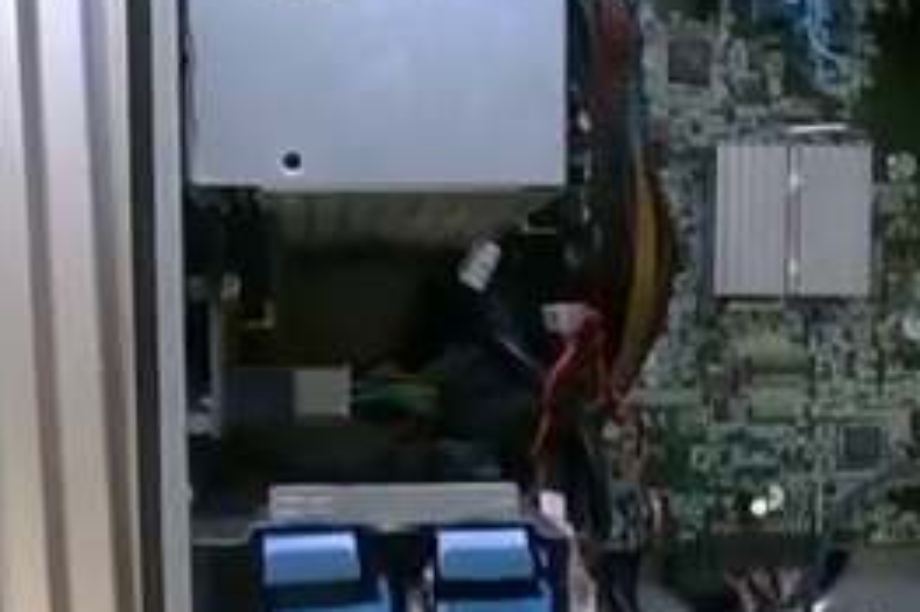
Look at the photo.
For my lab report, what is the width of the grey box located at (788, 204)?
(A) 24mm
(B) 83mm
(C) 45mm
C
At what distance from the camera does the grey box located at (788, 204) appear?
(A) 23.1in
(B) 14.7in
B
